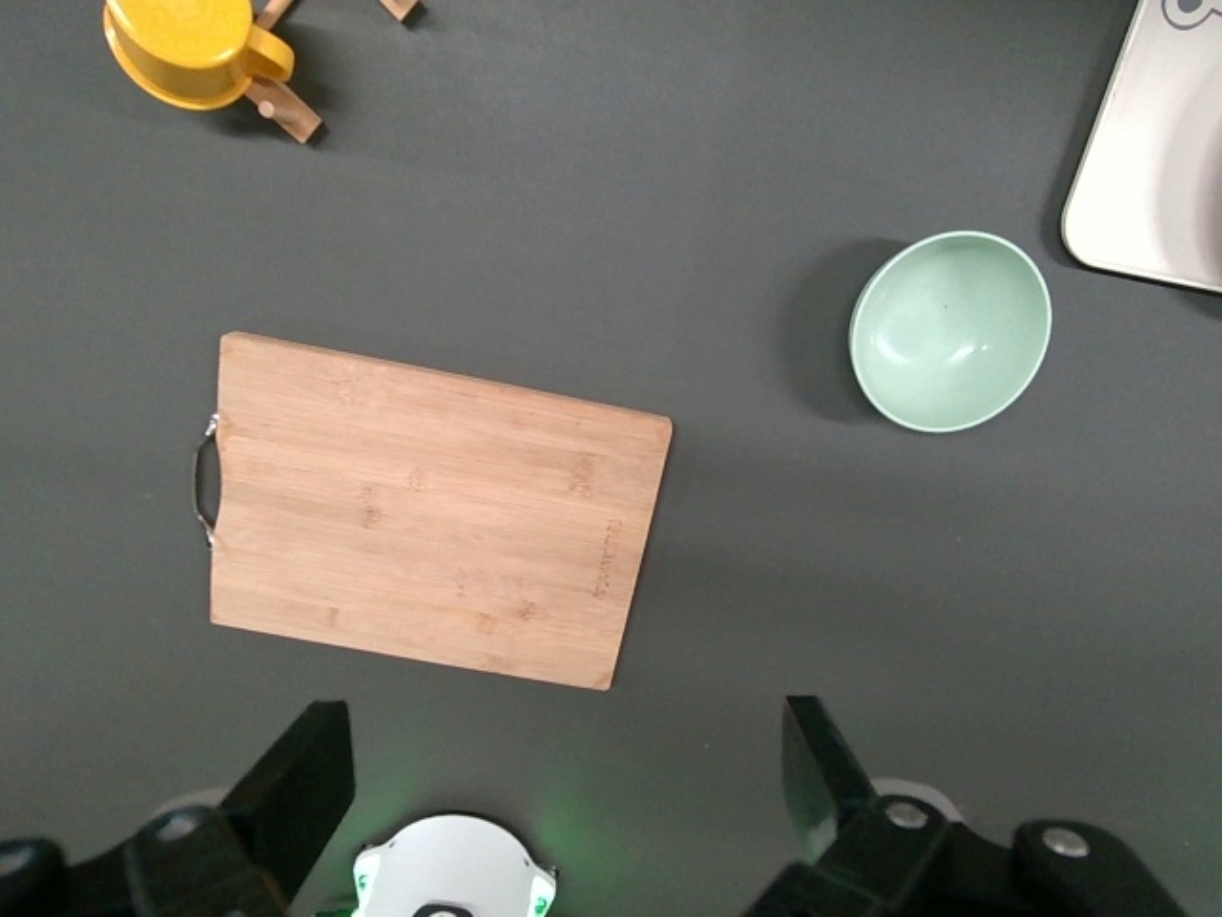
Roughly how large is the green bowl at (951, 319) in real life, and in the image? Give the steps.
Physical size ~ 13.6 cm
Edge pixels: (858, 378), (1045, 284)
Size in the image = sqrt((1045 - 858)**2 + (378 - 284)**2) = 209 px
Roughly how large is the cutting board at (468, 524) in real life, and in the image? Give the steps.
Physical size ~ 32.3 cm
Edge pixels: (222, 476), (640, 558)
Size in the image = sqrt((640 - 222)**2 + (558 - 476)**2) = 426 px
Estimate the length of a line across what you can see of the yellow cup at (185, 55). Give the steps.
Physical size ~ 9.7 cm
Edge pixels: (115, 55), (293, 55)
Size in the image = 293 - 115 = 178 px
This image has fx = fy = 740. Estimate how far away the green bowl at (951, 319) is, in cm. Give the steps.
Depth = focal length * physical size / size in the image = 740 * 13.6 / 209 = 48.2 cm
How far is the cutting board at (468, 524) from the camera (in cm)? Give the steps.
Depth = focal length * physical size / size in the image = 740 * 32.3 / 426 = 56.1 cm
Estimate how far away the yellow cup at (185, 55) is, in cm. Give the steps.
Depth = focal length * physical size / size in the image = 740 * 9.7 / 178 = 40.3 cm
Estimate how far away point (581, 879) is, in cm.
69.9
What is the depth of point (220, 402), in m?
0.54
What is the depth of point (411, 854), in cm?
64.9
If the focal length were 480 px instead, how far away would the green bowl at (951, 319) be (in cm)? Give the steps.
Depth = focal length * physical size / size in the image = 480 * 13.6 / 209 = 31.2 cm
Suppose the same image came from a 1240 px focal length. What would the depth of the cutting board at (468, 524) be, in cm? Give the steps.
Depth = focal length * physical size / size in the image = 1240 * 32.3 / 426 = 94.0 cm
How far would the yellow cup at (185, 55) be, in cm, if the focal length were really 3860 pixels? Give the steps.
Depth = focal length * physical size / size in the image = 3860 * 9.7 / 178 = 210.3 cm
